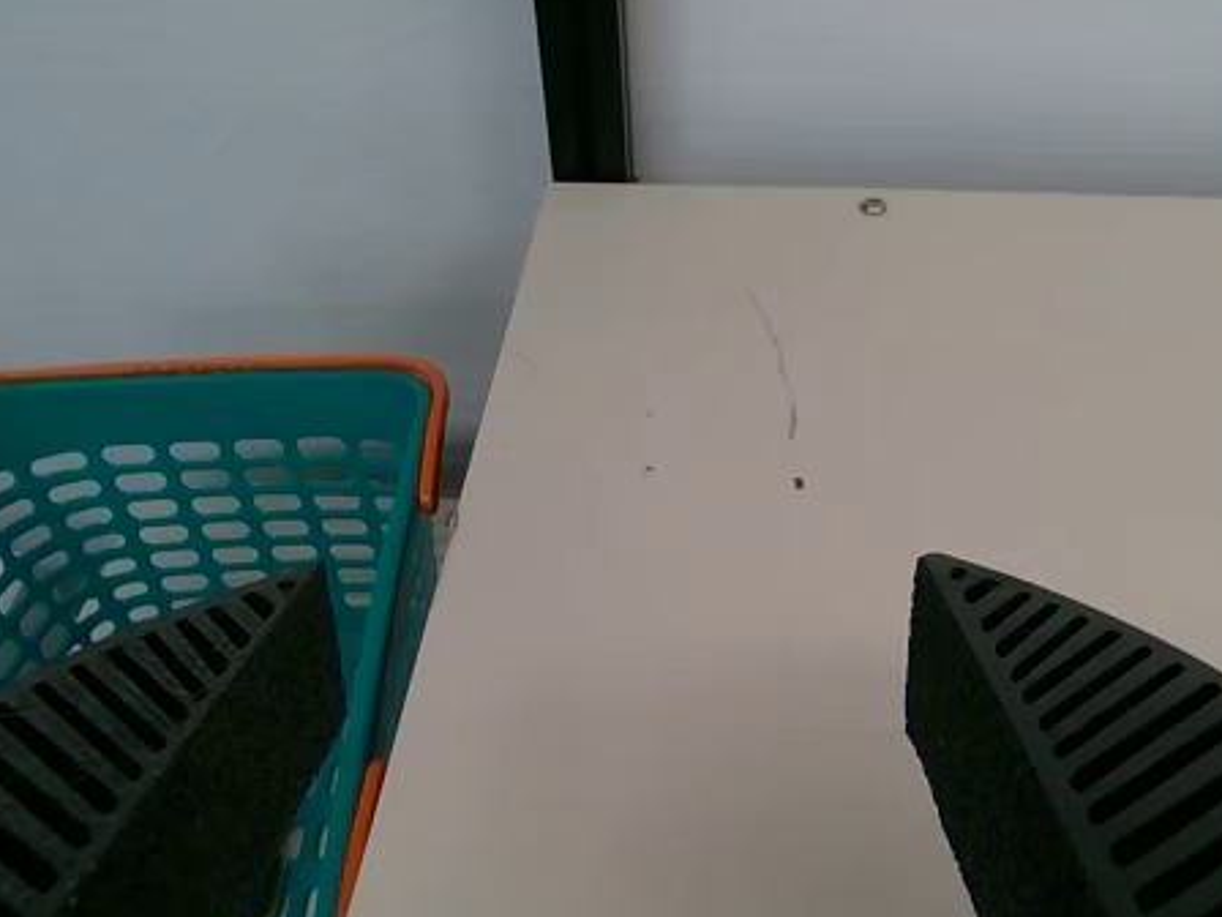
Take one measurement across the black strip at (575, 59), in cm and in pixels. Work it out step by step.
Real span ≈ 3.9 cm
Edge pixels: (540, 62), (622, 57)
Span in the image = √((622 − 540)² + (62 − 57)²) = 82 px
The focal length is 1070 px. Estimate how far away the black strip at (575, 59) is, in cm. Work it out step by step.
Distance = focal length × real span / span in the image = 1070 × 3.9 / 82 = 50.9 cm
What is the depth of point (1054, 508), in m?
0.40
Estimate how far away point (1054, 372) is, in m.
0.45
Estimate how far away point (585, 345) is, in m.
0.46
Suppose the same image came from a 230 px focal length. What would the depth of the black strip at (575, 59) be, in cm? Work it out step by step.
Distance = focal length × real span / span in the image = 230 × 3.9 / 82 = 10.9 cm
